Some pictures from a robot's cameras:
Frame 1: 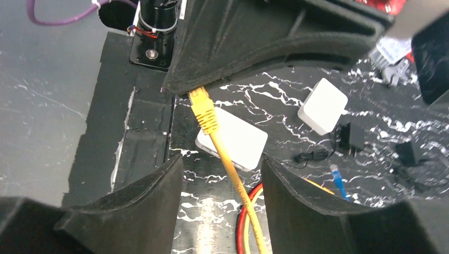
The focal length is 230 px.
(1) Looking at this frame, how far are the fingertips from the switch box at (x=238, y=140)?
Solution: 216mm
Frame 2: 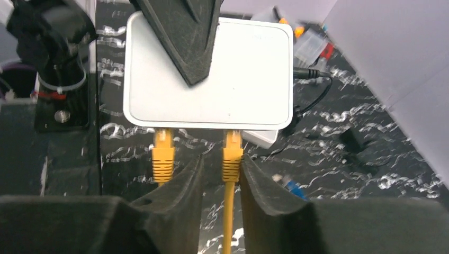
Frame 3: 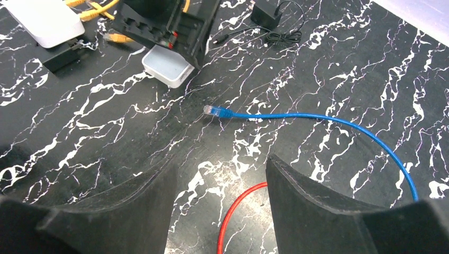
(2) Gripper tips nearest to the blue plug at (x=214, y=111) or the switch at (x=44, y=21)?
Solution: The blue plug
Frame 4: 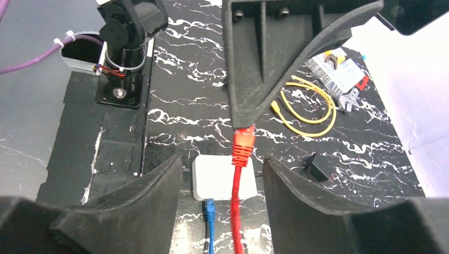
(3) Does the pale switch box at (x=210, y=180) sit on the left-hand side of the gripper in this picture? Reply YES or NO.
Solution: YES
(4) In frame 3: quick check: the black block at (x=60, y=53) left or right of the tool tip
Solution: Left
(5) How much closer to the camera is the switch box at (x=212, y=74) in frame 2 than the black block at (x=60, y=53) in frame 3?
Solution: 215mm
